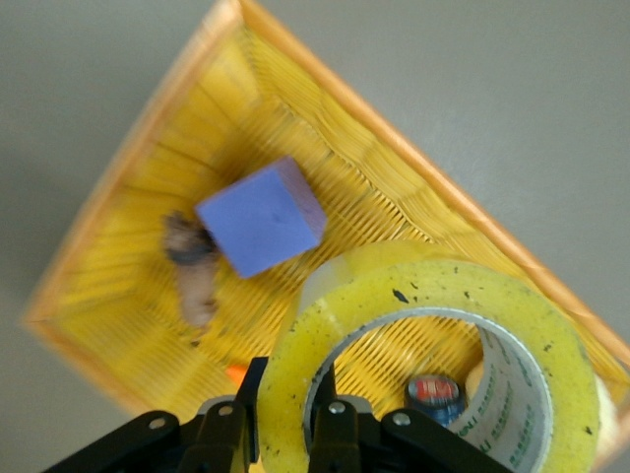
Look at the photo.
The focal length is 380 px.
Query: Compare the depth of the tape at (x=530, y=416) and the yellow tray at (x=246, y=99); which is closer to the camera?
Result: The tape is the nearer one.
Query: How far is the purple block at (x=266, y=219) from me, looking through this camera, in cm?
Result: It's about 25.2 centimeters away.
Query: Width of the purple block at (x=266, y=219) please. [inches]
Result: About 3.1 inches.
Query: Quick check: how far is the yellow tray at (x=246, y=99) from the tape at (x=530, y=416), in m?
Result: ~0.258 meters
